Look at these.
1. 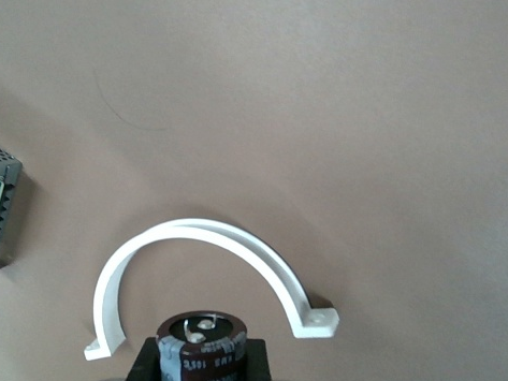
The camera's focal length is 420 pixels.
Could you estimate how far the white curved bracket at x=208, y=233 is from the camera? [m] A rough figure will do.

0.27 metres

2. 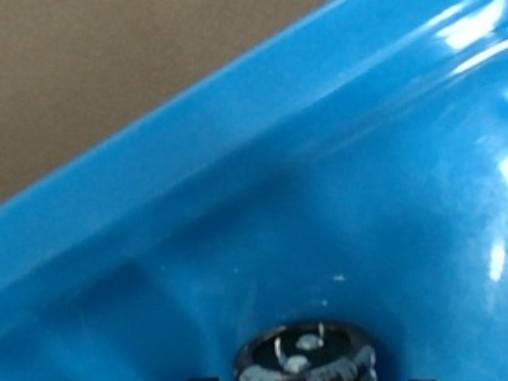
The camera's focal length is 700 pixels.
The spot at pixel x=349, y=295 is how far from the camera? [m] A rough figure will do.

0.16 metres

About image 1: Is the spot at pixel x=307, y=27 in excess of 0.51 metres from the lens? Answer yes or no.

no

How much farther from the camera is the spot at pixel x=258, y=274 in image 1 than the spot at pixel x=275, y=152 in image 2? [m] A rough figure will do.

0.14 metres

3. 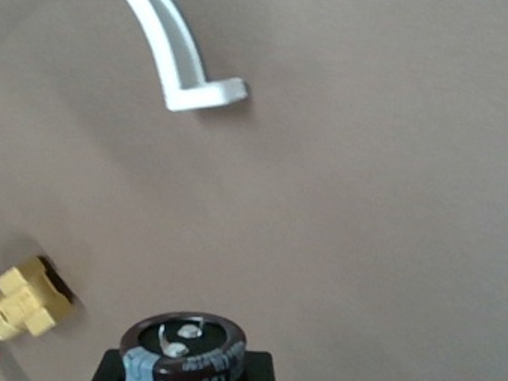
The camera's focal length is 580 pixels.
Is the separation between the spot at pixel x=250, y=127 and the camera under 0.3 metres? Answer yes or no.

yes

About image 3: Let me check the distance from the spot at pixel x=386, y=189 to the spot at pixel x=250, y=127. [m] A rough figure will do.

0.06 metres

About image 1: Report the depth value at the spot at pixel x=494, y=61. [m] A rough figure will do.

0.23 metres

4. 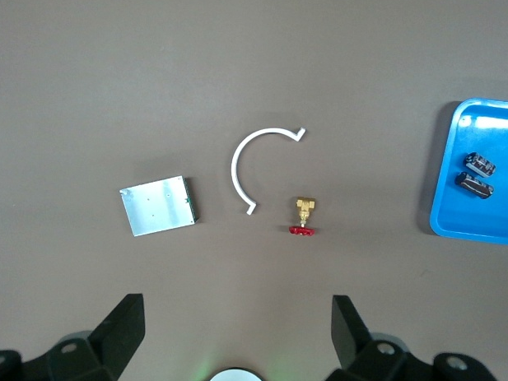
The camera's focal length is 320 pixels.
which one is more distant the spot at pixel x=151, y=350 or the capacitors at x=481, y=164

the spot at pixel x=151, y=350

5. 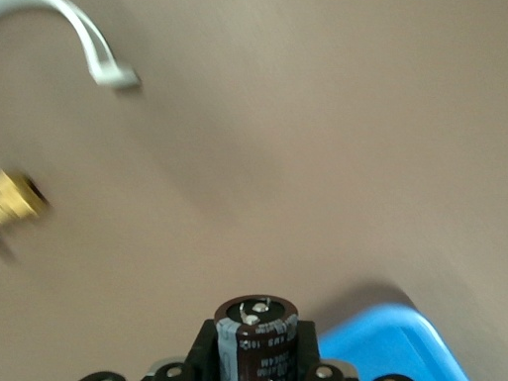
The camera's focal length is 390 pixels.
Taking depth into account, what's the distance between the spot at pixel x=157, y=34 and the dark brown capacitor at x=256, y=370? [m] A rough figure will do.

0.29 metres

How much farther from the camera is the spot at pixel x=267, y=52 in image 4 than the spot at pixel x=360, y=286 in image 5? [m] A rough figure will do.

0.29 metres

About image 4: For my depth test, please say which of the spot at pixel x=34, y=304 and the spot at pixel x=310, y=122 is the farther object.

the spot at pixel x=34, y=304

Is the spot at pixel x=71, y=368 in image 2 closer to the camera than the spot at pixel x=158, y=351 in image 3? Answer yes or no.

no

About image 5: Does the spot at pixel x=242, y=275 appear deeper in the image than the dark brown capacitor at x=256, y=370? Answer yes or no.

yes

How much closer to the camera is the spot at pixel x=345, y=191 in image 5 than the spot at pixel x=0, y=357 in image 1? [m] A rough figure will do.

0.06 metres

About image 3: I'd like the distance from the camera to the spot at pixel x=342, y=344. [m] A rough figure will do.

0.27 metres

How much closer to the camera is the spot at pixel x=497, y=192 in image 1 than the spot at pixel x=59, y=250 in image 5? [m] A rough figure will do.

0.12 metres

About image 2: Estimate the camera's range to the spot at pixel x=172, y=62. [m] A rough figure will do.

0.16 metres

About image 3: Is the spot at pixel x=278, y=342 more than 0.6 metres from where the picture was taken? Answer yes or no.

no

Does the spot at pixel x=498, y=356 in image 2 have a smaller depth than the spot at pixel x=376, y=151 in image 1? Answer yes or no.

yes

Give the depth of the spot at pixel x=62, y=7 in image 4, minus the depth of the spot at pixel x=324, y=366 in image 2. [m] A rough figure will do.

0.47 metres

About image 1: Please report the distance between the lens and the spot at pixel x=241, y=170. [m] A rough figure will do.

0.28 metres

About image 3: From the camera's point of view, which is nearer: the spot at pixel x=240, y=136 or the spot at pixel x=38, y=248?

the spot at pixel x=240, y=136

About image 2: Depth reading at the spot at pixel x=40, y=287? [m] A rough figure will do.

0.15 metres

